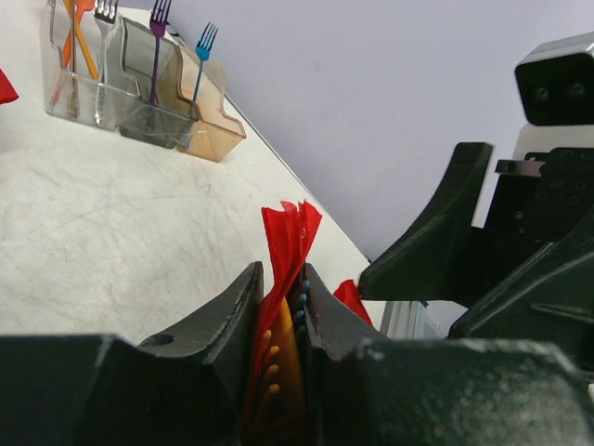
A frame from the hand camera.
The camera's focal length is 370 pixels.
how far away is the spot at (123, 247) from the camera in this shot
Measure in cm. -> Approximately 37.1 centimetres
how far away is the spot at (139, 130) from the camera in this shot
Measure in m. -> Approximately 0.455 metres
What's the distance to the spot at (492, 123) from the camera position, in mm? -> Approximately 612 millimetres
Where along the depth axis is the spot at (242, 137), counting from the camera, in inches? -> Approximately 20.7 inches
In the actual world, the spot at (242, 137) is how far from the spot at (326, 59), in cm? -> Approximately 26.2 centimetres
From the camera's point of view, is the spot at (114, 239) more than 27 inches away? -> No
